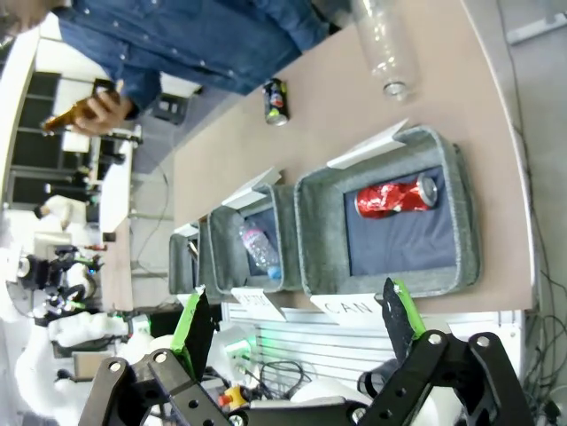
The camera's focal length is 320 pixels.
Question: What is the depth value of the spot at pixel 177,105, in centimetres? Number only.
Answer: 338.4

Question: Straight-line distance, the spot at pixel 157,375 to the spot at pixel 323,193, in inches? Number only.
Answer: 21.7

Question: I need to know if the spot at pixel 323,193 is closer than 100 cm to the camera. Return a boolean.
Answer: true

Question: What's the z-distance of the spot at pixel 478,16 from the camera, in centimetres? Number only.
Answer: 112.3

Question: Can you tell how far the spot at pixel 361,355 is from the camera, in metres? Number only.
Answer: 0.736

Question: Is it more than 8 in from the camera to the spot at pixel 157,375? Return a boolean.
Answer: false

